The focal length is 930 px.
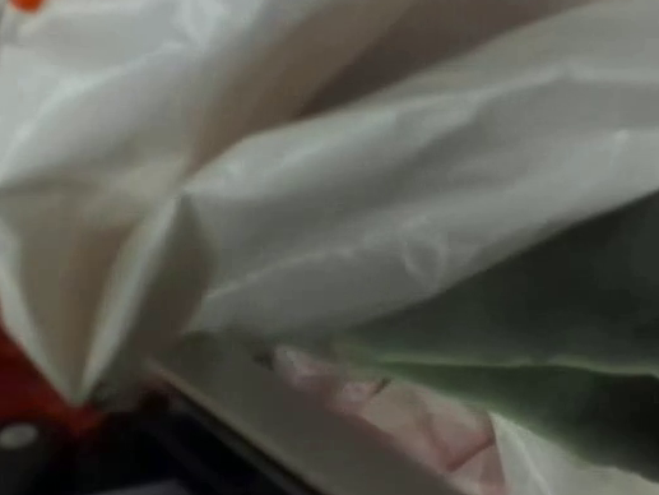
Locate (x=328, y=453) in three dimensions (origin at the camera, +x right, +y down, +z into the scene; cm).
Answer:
(0.0, 2.1, 9.7)

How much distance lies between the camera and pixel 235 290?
12.6 cm

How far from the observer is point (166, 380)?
118 millimetres

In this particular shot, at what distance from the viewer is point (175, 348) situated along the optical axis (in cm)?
12.3

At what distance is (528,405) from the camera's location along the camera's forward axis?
0.546 ft

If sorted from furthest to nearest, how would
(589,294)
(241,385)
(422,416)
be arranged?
(422,416)
(589,294)
(241,385)

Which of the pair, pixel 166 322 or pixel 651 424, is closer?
pixel 166 322

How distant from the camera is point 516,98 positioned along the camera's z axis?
0.386ft

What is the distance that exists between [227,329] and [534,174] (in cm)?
4.6

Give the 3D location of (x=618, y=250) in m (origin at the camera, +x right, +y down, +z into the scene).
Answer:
(0.045, 0.000, 0.145)

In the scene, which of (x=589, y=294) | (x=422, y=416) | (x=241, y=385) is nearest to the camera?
(x=241, y=385)

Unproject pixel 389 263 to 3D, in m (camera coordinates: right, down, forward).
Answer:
(0.008, 0.002, 0.125)

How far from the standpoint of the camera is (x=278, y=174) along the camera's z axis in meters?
0.118

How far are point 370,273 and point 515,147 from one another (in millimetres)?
25

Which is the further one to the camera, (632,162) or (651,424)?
(651,424)

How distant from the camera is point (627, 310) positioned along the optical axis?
0.484ft

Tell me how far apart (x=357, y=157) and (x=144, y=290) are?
0.032 meters

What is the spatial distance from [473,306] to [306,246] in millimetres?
34

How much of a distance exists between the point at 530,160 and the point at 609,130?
0.035ft

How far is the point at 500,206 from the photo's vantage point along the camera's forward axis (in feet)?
0.402

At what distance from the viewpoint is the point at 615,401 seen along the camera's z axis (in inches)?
6.63
